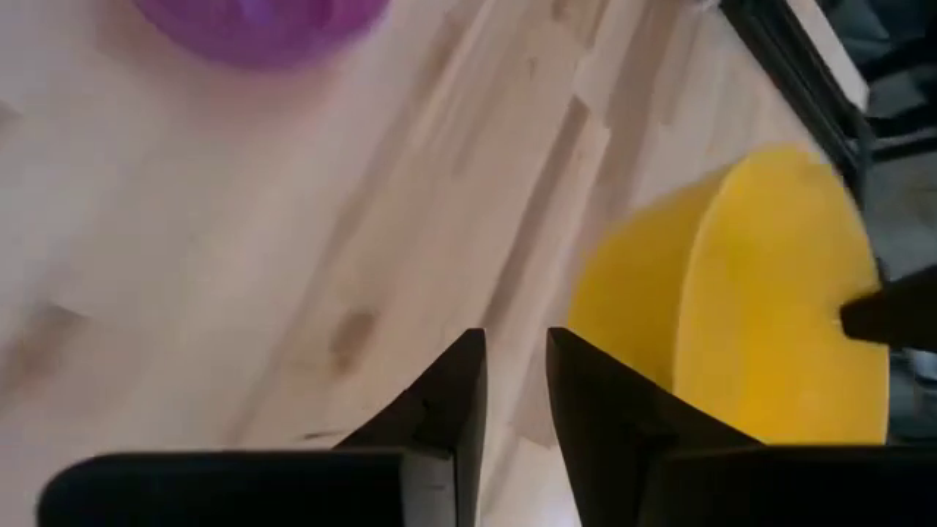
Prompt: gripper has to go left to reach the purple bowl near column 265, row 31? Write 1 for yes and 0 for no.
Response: 1

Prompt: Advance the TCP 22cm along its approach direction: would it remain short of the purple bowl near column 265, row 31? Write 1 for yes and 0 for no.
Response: 0

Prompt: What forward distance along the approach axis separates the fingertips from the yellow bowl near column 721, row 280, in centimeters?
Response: 6.5cm

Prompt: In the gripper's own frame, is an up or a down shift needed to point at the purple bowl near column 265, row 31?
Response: up

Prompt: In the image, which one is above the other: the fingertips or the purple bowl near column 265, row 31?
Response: the purple bowl near column 265, row 31

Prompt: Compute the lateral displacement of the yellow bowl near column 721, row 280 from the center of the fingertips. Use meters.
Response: 0.078m right

